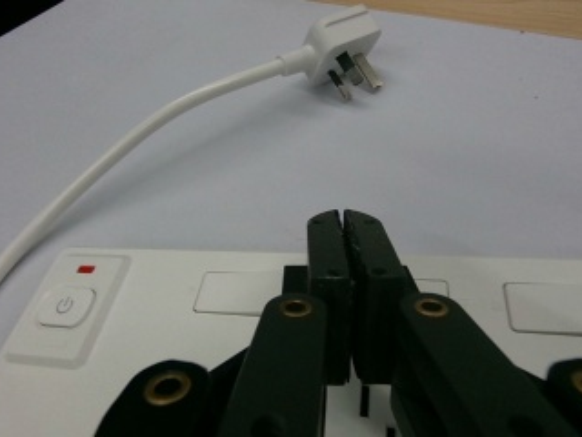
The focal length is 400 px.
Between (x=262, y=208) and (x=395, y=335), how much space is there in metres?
0.11

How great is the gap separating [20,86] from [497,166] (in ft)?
1.07

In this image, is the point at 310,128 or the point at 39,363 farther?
the point at 310,128

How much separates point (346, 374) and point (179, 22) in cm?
31.3

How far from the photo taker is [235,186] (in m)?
0.18

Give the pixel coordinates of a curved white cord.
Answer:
(120, 152)

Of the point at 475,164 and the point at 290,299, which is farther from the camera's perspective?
the point at 475,164

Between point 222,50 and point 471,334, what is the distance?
0.846 ft

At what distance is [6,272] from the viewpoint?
0.18 m

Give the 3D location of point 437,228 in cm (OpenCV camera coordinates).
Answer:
(5.6, 0.4, 14.8)

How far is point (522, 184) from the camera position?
152 millimetres

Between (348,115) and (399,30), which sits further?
(399,30)

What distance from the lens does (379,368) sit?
0.250 ft

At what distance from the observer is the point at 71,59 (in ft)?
1.02

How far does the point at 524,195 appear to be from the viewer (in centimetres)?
14.8

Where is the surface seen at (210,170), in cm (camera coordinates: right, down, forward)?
(-3.9, -2.4, 19.6)

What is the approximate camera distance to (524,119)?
0.17 meters

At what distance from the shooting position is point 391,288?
2.88 inches
